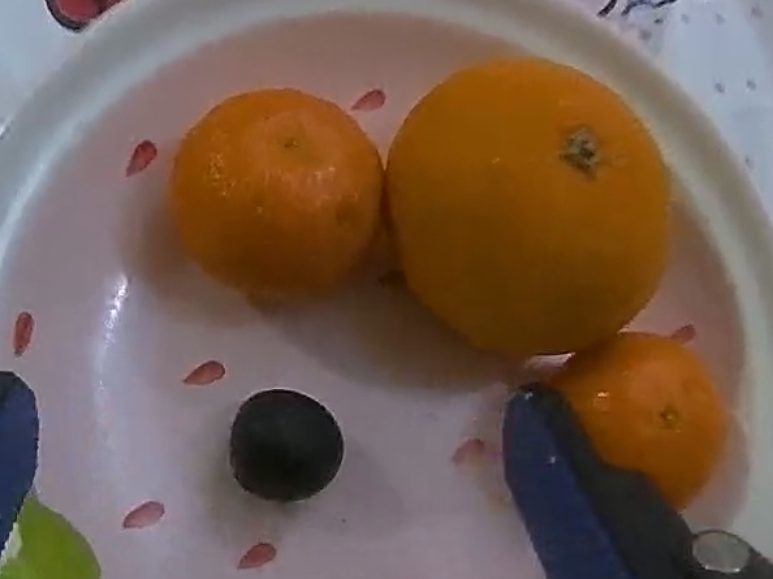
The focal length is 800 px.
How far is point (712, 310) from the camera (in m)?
0.18
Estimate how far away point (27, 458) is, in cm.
10.7
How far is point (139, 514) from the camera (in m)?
0.15
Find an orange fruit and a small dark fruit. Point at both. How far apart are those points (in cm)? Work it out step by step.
Orange fruit: pixel (526, 185), depth: about 14.0 cm
Small dark fruit: pixel (288, 443), depth: about 15.2 cm
Difference in the image plane: about 6.6 cm
Depth difference = 15.2 - 14.0 = 1.2 cm
Total distance = sqrt(difference in the image plane^2 + depth difference^2) = sqrt(6.6^2 + 1.2^2) = 6.7 cm
